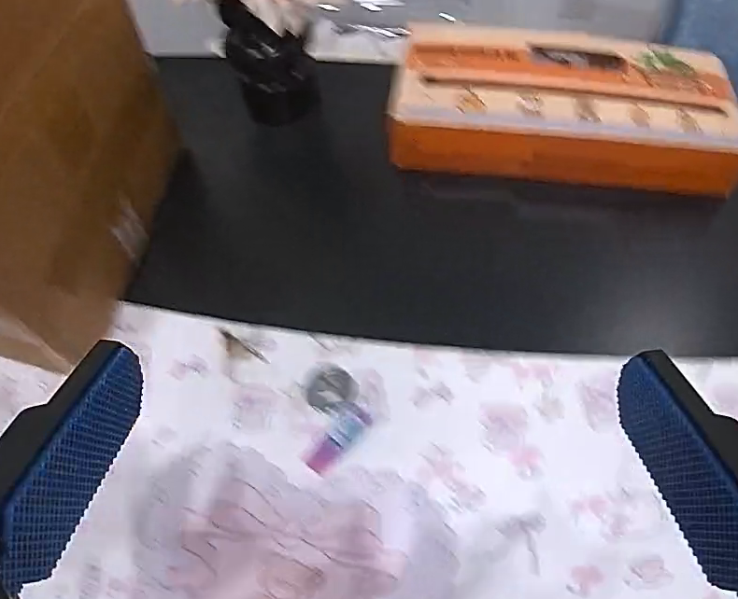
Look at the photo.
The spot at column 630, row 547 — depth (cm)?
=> 36.0 centimeters
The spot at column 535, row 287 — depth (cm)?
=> 46.4 centimeters
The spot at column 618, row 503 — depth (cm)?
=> 37.6 centimeters
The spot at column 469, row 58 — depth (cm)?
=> 50.0 centimeters
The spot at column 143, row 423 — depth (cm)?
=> 43.1 centimeters
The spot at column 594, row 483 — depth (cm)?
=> 38.6 centimeters
